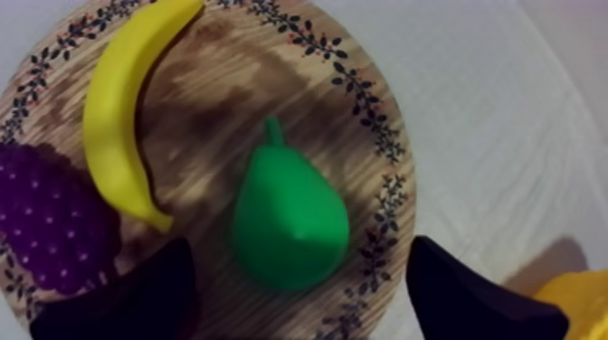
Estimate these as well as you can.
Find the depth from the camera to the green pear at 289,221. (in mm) 162 millimeters
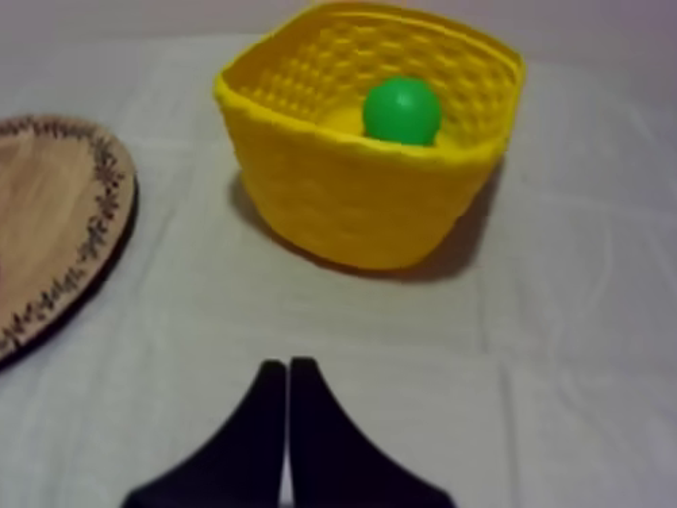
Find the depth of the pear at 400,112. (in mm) 374 millimeters
